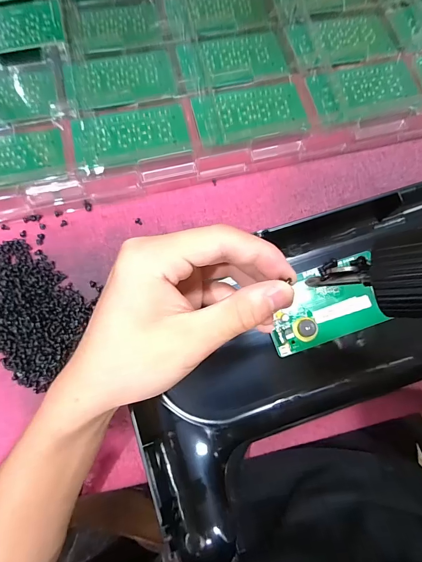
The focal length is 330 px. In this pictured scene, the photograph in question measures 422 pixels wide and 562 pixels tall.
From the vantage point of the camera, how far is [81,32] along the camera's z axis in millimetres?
344

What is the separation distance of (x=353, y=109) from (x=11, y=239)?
0.341 meters

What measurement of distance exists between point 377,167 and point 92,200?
0.272 metres

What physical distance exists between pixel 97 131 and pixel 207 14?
184mm

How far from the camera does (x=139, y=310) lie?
0.156 m

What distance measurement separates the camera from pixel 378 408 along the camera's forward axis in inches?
10.55

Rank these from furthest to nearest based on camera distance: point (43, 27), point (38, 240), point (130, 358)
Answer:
point (43, 27) > point (38, 240) > point (130, 358)

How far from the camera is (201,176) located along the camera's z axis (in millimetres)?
310

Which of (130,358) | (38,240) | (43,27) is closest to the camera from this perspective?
(130,358)

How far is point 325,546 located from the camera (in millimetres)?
349

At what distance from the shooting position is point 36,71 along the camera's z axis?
12.86 inches

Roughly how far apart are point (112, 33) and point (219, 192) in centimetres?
21.1

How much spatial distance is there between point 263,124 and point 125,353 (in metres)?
0.262

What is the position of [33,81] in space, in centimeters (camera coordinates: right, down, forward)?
(-17.3, -19.5, 32.5)

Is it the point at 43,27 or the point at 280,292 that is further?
the point at 43,27

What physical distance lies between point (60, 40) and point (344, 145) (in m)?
0.299

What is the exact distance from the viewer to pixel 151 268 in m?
0.153

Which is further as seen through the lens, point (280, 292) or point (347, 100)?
point (347, 100)

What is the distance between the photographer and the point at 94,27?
0.348m

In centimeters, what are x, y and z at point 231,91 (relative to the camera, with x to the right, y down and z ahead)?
(2.0, -18.6, 32.7)

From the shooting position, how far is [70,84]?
1.073 feet

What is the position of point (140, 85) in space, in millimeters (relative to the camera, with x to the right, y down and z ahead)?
(-71, -195, 331)

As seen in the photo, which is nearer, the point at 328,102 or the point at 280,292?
the point at 280,292
